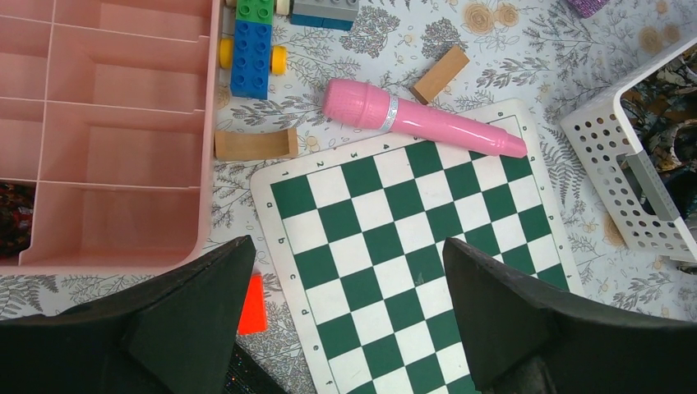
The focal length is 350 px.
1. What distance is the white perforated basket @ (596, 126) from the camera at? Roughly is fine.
0.38 m
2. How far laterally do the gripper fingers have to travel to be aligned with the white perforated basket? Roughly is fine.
0.27 m to the right
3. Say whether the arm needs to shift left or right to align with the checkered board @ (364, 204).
Right
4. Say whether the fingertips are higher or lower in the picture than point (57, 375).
Higher
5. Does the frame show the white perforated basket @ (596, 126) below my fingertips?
No
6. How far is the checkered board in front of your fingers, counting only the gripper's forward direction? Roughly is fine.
0.15 m
